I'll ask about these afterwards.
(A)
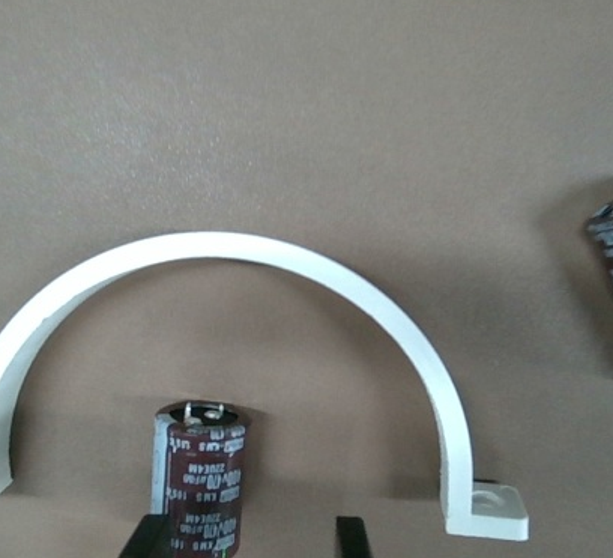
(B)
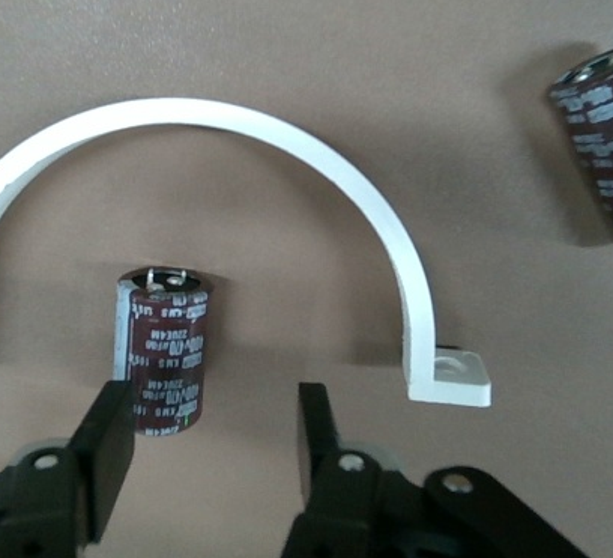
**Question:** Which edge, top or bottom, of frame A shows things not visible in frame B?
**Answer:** top

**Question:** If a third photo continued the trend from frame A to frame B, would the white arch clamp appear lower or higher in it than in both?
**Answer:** higher

